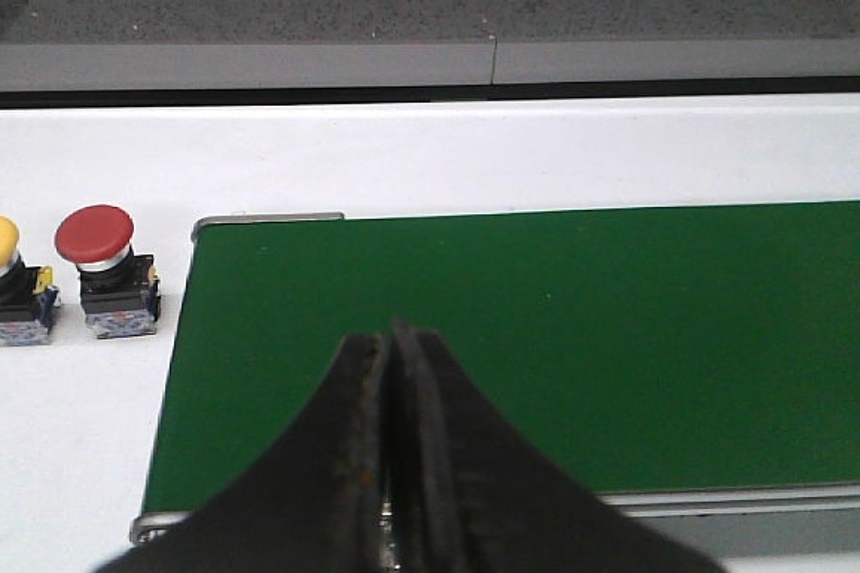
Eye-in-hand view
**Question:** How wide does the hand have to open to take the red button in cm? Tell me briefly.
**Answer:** Something like 3.8 cm.

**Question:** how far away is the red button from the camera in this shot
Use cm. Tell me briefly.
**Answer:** Estimated at 37.3 cm.

